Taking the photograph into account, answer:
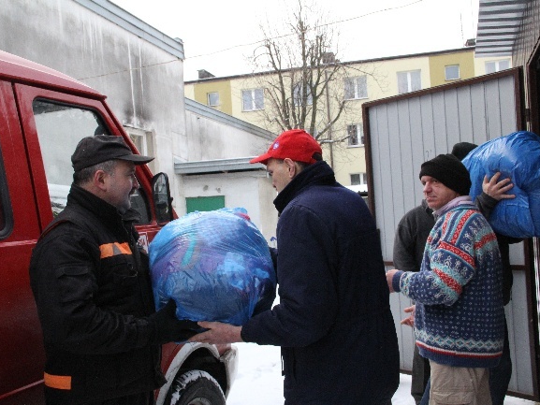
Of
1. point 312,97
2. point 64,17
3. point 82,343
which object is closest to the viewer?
point 82,343

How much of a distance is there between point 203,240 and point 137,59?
10418mm

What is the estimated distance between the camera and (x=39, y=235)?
233 cm

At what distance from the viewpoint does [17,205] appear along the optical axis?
7.40 ft

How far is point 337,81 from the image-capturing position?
24.3 meters

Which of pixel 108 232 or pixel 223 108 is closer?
pixel 108 232

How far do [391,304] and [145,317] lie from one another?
10.7 feet

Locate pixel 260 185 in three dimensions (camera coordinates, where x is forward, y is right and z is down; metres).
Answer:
(14.64, -0.25, -0.45)

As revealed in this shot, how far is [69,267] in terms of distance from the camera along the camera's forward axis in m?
1.95

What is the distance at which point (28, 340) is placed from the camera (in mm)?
2184

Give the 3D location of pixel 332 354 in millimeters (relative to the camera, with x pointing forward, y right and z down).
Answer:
(1998, 230, 559)

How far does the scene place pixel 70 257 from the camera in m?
1.97

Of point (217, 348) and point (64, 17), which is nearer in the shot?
point (217, 348)

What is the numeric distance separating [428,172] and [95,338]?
187 centimetres

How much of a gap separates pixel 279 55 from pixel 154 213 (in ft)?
64.2

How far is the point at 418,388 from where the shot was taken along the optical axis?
4.15 meters

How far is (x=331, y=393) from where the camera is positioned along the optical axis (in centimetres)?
198

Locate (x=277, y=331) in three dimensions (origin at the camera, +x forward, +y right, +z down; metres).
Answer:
(1.95, 0.03, 0.46)

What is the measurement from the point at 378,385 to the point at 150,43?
37.9ft

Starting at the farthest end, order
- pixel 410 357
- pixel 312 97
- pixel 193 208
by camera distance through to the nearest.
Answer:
pixel 312 97
pixel 193 208
pixel 410 357

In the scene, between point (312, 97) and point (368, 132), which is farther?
point (312, 97)

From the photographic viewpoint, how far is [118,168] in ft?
7.51

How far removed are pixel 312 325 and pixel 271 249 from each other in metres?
0.65
